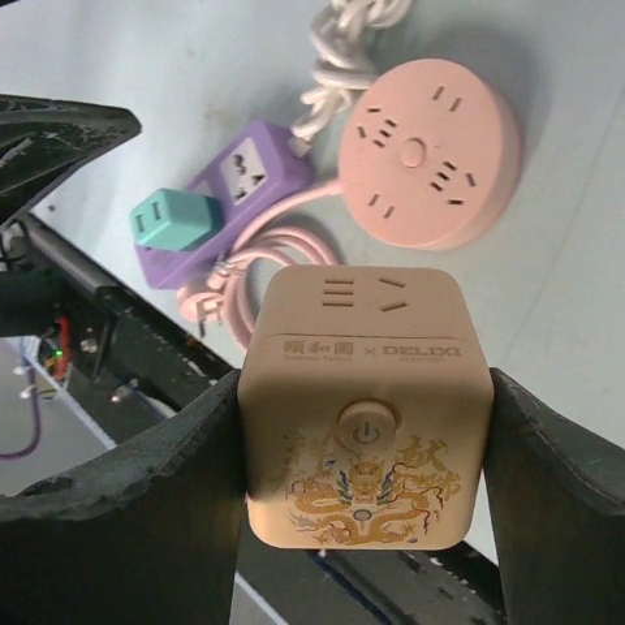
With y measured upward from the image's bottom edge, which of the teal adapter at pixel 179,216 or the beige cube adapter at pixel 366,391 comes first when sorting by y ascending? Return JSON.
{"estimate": "the beige cube adapter"}
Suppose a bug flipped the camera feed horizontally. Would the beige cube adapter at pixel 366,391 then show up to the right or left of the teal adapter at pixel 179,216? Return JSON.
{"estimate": "left"}
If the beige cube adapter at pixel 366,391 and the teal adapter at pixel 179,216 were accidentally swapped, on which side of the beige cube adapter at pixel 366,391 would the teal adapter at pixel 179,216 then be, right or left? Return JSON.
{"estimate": "right"}
